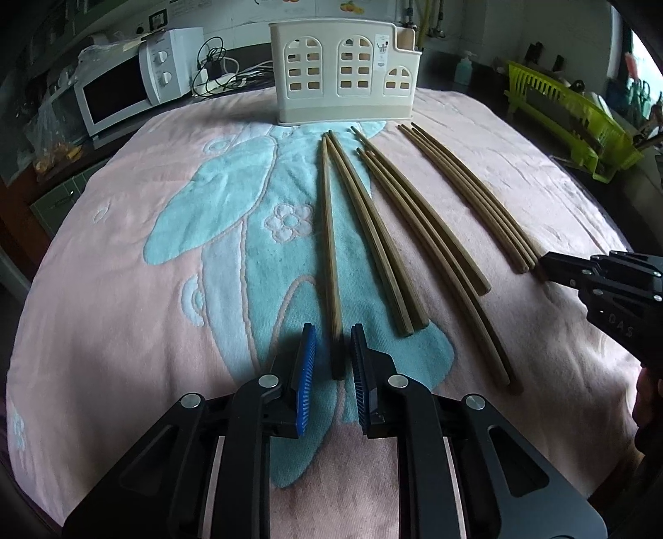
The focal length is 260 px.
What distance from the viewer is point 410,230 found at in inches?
6.88

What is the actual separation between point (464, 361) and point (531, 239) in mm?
137

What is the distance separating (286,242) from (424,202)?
109 mm

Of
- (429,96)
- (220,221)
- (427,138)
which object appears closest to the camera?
(220,221)

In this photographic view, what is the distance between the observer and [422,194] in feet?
0.66

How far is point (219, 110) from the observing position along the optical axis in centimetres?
35.8

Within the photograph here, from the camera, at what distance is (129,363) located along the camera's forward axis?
108 millimetres

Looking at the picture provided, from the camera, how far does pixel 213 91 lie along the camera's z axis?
1.834 ft

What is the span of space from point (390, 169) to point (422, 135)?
106 mm

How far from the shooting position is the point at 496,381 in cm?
10.9

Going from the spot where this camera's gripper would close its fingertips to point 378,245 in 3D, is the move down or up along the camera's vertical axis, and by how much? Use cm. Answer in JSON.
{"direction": "up", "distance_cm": 4.9}

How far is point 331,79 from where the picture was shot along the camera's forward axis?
250mm

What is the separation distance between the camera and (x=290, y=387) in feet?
0.24

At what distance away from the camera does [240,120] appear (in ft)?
1.03

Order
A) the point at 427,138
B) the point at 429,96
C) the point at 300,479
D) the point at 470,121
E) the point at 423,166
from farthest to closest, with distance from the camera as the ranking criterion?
the point at 429,96 → the point at 470,121 → the point at 427,138 → the point at 423,166 → the point at 300,479

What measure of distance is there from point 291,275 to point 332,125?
0.745ft

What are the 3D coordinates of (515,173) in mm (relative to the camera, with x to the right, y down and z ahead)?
(224, -117, 243)

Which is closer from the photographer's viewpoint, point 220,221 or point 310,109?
point 220,221

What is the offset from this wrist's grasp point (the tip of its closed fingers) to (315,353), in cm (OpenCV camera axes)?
(-0.9, 0.8, -0.7)

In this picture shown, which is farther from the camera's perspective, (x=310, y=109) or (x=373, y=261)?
(x=310, y=109)

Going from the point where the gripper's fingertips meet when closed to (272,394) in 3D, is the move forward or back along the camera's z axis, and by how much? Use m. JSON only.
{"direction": "back", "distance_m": 0.062}

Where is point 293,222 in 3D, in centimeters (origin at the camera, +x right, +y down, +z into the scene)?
(-2.9, -3.2, 17.8)

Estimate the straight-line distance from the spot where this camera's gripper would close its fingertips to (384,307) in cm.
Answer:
3.2

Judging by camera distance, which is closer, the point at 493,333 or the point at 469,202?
the point at 493,333

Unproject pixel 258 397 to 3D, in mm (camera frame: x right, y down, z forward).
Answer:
(-22, 37, 65)

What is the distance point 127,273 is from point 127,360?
0.235ft

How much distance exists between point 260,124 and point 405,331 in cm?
31.4
